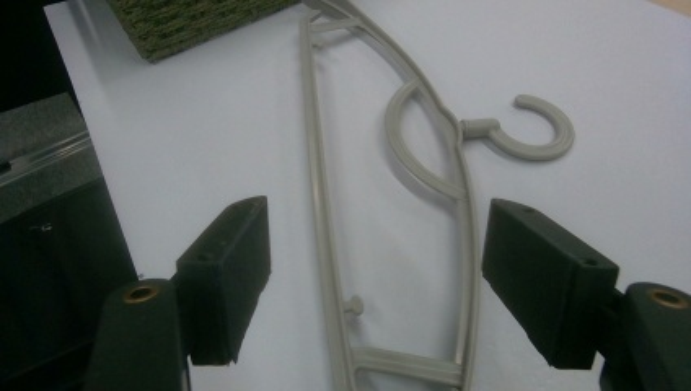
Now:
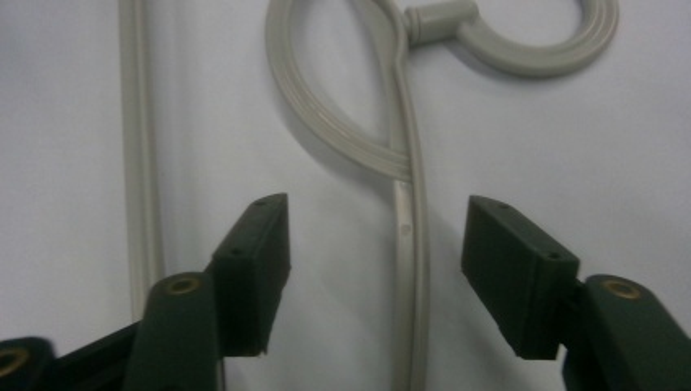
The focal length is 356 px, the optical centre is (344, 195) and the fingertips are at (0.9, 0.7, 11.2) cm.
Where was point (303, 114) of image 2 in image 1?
[405, 160]
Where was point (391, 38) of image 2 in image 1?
[454, 133]
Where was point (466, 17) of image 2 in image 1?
[493, 127]
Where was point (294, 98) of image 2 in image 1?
[399, 151]
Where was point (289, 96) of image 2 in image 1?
[396, 150]
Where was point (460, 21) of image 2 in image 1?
[490, 129]
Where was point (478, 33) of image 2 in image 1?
[500, 135]
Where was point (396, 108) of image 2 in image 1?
[457, 167]
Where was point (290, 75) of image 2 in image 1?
[397, 140]
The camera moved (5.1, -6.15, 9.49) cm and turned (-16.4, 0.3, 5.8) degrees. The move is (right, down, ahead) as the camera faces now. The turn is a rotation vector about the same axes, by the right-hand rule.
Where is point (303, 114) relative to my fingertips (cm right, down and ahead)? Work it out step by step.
In image 1: (405, 160)
Lens distortion: small
With the camera's turn undone = (405, 160) rotated by (16.4, -0.3, -5.8) degrees = (398, 45)
Disparity in x = 398 − 303 = 95 px
Pixels from centre = 398 − 344 = 54 px
Depth = (focal length × move right − pixels from centre × move ahead) / disparity = (356 × 5.1 − 54 × 9.49) / 95 = (1815.6 − 512.46) / 95 = 1303.14 / 95 = 13.7 cm
Right of the camera = (x − centre x) × depth / focal length = (303 − 344) × 13.7 / 356 = -1.6 cm
Down from the camera = (y − centre y) × depth / focal length = (114 − 195) × 13.7 / 356 = -3.1 cm
Offset = (right, down, depth) − fingertips = (-1.6, -3.1, 13.7) − (0.9, 0.7, 11.2) = (-2.5, -3.8, 2.5) cm
Between the fingers? no
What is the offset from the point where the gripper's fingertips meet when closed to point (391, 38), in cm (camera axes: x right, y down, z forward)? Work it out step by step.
In image 1: (454, 133)
Lens distortion: small
With the camera's turn undone = (454, 133) rotated by (16.4, -0.3, -5.8) degrees = (450, 7)
Disparity in x = 450 − 391 = 59 px
Pixels from centre = 450 − 344 = 106 px
Depth = (focal length × move right − pixels from centre × move ahead) / disparity = (356 × 5.1 − 106 × 9.49) / 59 = (1815.6 − 1005.94) / 59 = 809.66 / 59 = 13.7 cm
Right of the camera = (x − centre x) × depth / focal length = (391 − 344) × 13.7 / 356 = 1.8 cm
Down from the camera = (y − centre y) × depth / focal length = (38 − 195) × 13.7 / 356 = -6.0 cm
Offset = (right, down, depth) − fingertips = (1.8, -6.0, 13.7) − (0.9, 0.7, 11.2) = (0.9, -6.7, 2.5) cm
Between the fingers? no
